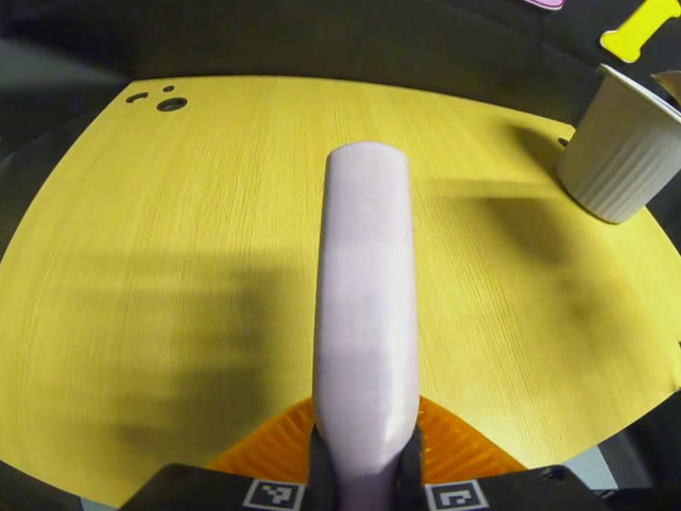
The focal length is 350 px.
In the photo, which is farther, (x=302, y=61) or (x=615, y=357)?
(x=302, y=61)

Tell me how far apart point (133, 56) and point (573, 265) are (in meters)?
0.869

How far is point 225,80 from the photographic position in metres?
0.562

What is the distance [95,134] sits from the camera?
16.32 inches

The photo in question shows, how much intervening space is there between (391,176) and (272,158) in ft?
1.062

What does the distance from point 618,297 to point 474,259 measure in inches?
9.89

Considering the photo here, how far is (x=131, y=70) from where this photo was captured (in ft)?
1.627

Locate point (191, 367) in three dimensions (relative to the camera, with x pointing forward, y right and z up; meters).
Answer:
(0.245, -0.122, -0.103)

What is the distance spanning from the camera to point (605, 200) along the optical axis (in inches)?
17.07

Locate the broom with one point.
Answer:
[364,302]

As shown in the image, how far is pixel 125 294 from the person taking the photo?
10.71 inches

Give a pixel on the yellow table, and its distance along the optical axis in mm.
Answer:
(160, 280), 289 mm

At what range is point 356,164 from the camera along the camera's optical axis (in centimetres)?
13.9

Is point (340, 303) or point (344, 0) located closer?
point (340, 303)

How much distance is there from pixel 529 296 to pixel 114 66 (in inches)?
33.34

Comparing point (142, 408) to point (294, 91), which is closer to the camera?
point (142, 408)

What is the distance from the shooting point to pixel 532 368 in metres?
0.284

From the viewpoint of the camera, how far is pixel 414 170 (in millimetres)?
450

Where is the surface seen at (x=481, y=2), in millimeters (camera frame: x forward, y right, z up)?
(412, 248, 524)
